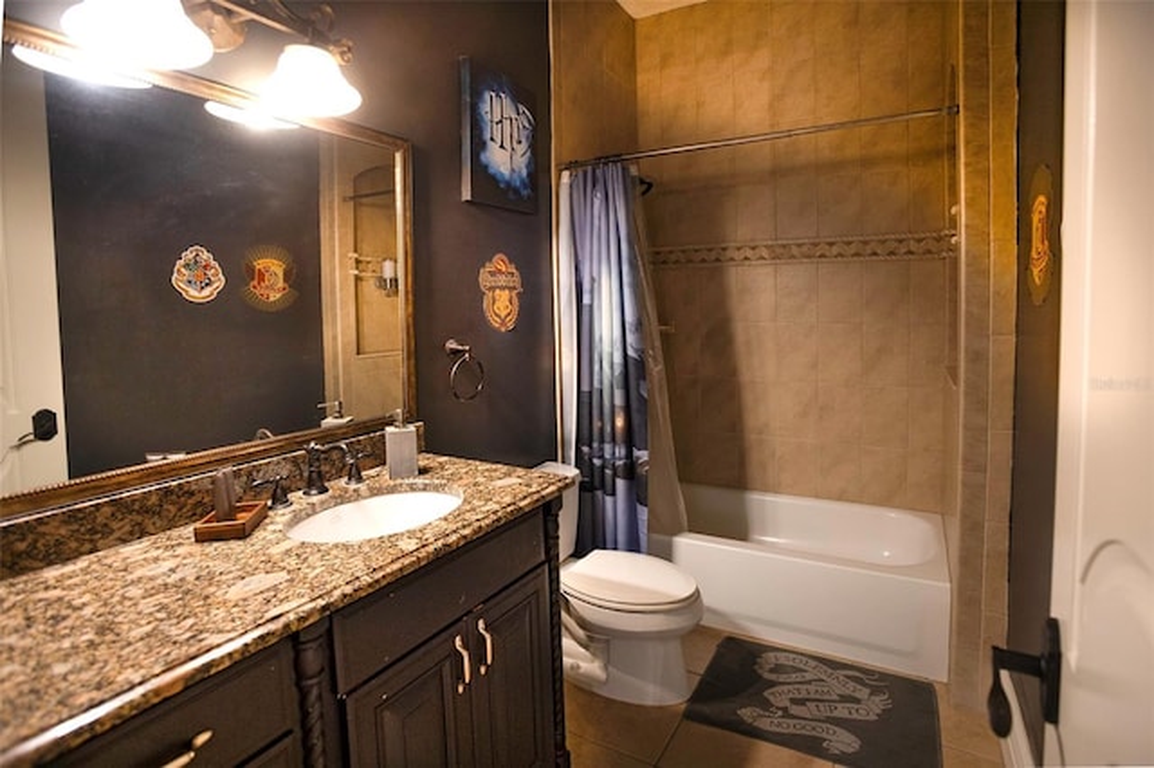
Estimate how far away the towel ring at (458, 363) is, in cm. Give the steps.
Opposite edges: (455, 339), (463, 402)
True size ≈ 21.2 cm
Size in pixels = √((463 − 455)² + (402 − 339)²) = 64 px
Focal length ≈ 610 px
Depth = focal length × true size / size in pixels = 610 × 21.2 / 64 = 202.1 cm
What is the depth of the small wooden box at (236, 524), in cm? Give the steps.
Opposite edges: (193, 532), (267, 515)
True size ≈ 14.3 cm
Size in pixels = √((267 − 193)² + (532 − 515)²) = 76 px
Depth = focal length × true size / size in pixels = 610 × 14.3 / 76 = 114.8 cm
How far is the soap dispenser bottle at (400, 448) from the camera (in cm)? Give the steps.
Opposite edges: (399, 408), (401, 479)
True size ≈ 18.5 cm
Size in pixels = √((401 − 399)² + (479 − 408)²) = 71 px
Depth = focal length × true size / size in pixels = 610 × 18.5 / 71 = 158.9 cm
